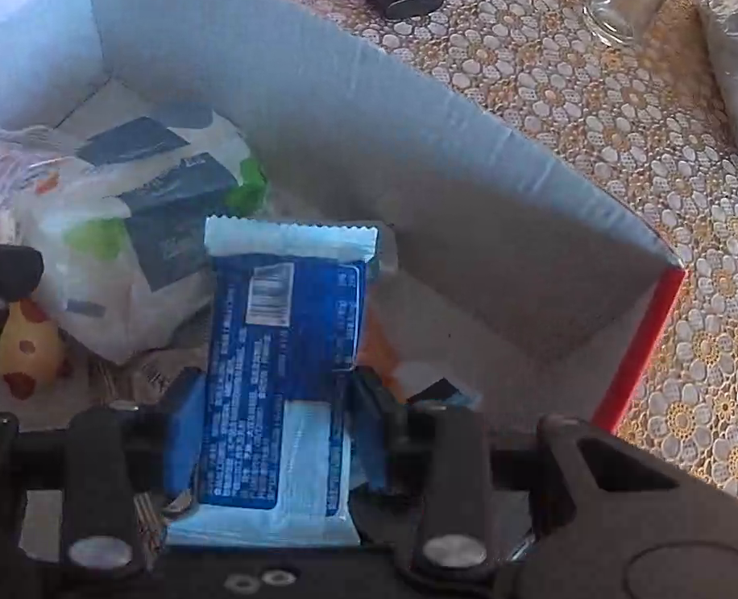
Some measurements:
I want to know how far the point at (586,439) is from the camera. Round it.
9 cm
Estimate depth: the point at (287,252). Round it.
16 cm
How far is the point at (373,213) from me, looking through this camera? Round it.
25 cm
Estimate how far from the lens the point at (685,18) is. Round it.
41 cm
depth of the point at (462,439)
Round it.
9 cm
